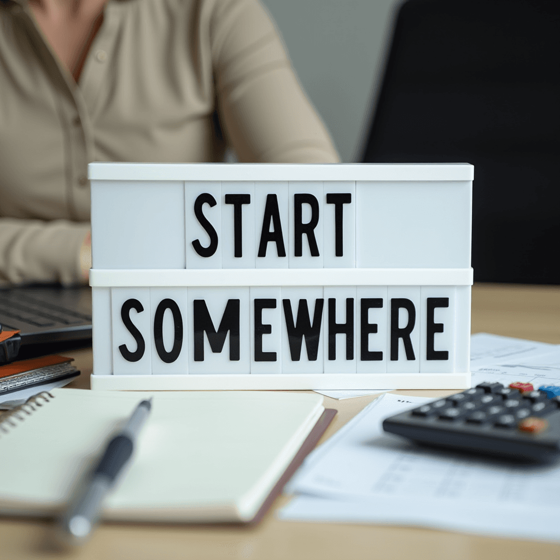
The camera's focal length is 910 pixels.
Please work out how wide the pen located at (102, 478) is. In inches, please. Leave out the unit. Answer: 0.5
